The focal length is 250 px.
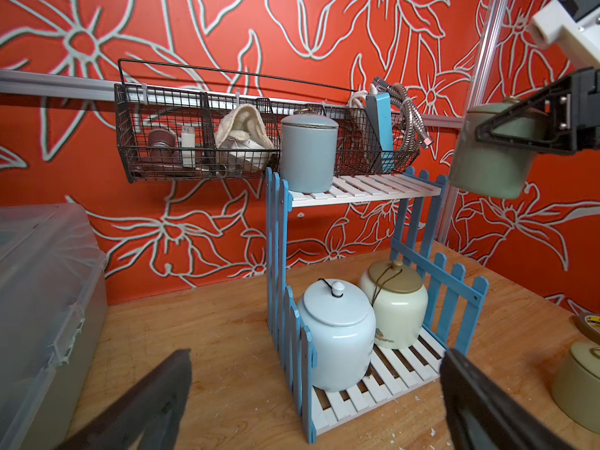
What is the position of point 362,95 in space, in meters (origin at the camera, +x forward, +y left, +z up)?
(0.552, -0.142, 0.273)

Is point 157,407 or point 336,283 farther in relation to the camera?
point 336,283

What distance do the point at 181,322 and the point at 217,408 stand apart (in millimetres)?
190

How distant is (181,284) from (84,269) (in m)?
0.219

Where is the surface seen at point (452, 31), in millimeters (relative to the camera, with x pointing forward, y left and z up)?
(690, -443, 524)

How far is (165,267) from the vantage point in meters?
0.583

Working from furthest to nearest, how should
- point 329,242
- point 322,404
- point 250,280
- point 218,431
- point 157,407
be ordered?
point 329,242 > point 250,280 > point 322,404 > point 218,431 > point 157,407

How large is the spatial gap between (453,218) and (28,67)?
1.126 meters

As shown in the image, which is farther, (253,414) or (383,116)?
(383,116)

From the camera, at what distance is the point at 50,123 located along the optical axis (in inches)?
16.73

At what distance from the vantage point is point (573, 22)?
229mm

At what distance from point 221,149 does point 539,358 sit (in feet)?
2.159

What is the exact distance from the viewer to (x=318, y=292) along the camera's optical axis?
37.7 cm

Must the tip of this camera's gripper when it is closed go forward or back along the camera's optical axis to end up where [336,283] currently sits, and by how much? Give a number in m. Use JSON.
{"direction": "forward", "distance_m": 0.269}

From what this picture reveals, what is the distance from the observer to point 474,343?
480mm

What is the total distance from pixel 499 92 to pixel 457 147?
0.682 m

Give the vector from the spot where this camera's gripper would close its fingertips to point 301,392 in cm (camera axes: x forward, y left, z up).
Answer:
(24.6, 0.2, -16.0)

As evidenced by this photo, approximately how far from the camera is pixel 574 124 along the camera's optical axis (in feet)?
0.662

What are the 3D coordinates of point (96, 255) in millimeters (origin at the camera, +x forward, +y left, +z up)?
(458, 350, -49)

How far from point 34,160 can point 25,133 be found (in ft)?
0.133

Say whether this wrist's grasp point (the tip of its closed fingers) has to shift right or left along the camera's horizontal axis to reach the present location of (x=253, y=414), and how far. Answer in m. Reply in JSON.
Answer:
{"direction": "left", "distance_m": 0.068}

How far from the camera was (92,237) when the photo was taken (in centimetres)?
44.9

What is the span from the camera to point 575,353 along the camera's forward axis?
359mm

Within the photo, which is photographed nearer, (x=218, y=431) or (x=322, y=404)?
(x=218, y=431)

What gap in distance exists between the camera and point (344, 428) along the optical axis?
1.139 feet

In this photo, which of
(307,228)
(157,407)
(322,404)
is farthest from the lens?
(307,228)

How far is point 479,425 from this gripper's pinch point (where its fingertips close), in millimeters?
52
